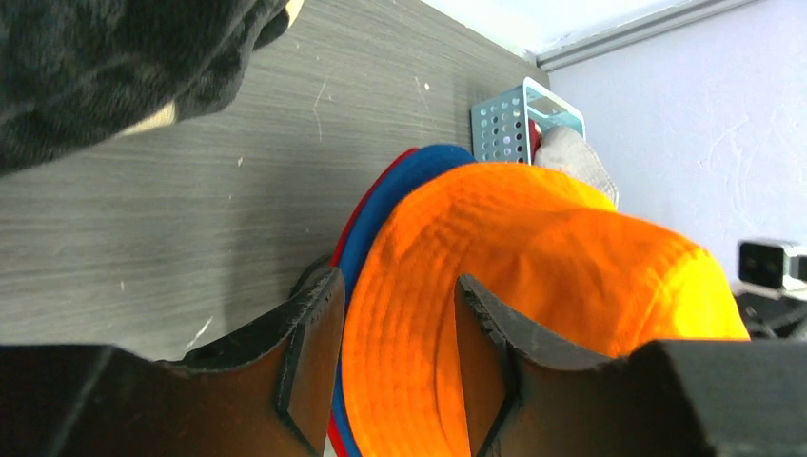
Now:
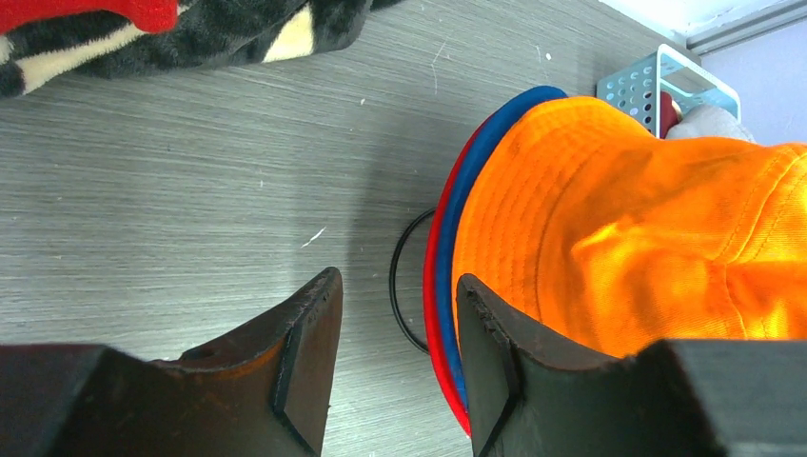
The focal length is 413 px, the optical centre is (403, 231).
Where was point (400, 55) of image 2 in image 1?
[277, 102]
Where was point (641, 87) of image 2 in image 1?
[512, 116]
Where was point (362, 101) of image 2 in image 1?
[239, 161]
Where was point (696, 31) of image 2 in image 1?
[543, 51]
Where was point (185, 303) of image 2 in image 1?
out of view
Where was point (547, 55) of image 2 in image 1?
[426, 85]
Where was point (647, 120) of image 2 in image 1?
[519, 149]
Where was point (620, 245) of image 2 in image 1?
hidden
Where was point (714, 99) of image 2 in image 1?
[565, 120]
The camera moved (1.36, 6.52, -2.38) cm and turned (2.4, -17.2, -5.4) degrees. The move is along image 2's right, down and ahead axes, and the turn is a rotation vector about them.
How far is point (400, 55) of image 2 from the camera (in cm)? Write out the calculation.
In image 1: (277, 102)
Lens distortion: small
Without the rotation = (277, 102) rotated by (-2.4, 17.2, 5.4) degrees = (416, 121)
Shift in y = 121 - 55 = 66 px
Pixels from centre = 121 - 231 = -110 px
Depth = (focal length * move down - pixels from centre * move ahead) / shift = (413 * 6.52 - (-110) * (-2.38)) / 66 = (2692.76 - 261.8) / 66 = 2430.96 / 66 = 36.8 cm
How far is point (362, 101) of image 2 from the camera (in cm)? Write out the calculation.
In image 1: (239, 161)
Lens distortion: small
Without the rotation = (239, 161) rotated by (-2.4, 17.2, 5.4) degrees = (377, 174)
Shift in y = 174 - 101 = 73 px
Pixels from centre = 174 - 231 = -57 px
Depth = (focal length * move down - pixels from centre * move ahead) / shift = (413 * 6.52 - (-57) * (-2.38)) / 73 = (2692.76 - 135.66) / 73 = 2557.1 / 73 = 35.0 cm
